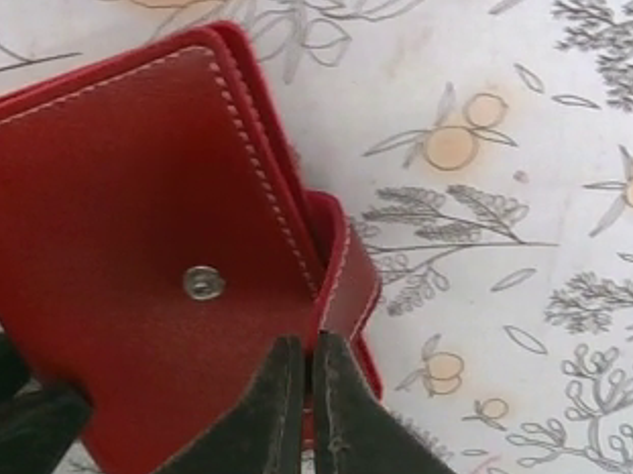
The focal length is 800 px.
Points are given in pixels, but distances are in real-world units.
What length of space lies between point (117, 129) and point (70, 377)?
6.3cm

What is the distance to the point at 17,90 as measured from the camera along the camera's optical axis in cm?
16.3

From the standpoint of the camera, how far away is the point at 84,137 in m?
0.158

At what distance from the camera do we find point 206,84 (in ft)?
0.502

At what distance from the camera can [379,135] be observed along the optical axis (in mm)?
175

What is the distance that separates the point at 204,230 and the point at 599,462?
13.3 centimetres

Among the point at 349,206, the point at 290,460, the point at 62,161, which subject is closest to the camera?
the point at 290,460

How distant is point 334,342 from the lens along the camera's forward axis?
13.8 cm

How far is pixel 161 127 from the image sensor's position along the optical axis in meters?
0.157

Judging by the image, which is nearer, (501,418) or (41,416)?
(41,416)

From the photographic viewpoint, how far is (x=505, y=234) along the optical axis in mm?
187

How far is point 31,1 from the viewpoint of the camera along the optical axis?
0.161 meters

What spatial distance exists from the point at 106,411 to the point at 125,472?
0.061 feet

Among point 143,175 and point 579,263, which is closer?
point 143,175

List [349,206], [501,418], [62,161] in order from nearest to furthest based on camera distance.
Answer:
[62,161]
[349,206]
[501,418]

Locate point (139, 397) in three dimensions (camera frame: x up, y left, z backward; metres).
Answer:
(-0.038, 0.042, -0.187)

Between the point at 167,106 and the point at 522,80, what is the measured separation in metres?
0.074

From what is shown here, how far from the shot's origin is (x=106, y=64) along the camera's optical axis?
0.504 feet

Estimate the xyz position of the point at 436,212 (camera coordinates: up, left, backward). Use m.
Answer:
(0.006, -0.028, -0.185)

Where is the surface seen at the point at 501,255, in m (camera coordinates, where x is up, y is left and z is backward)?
(-0.004, -0.044, -0.190)

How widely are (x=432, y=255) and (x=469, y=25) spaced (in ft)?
0.178

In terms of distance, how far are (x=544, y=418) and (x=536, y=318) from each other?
0.033 metres

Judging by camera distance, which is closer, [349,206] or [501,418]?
[349,206]
